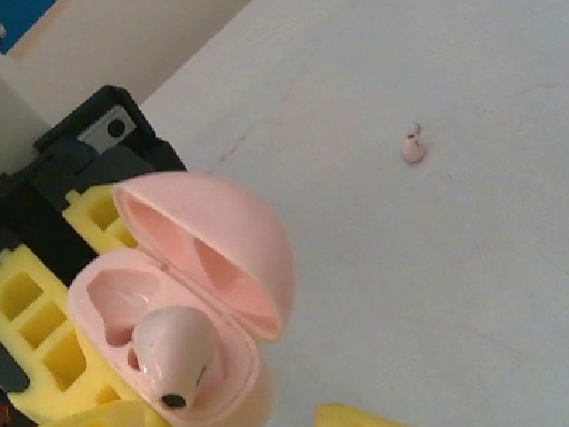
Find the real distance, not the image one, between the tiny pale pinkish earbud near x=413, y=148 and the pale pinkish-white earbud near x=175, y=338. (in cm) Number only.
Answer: 28
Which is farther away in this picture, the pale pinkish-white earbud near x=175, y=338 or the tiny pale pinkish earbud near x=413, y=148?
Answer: tiny pale pinkish earbud
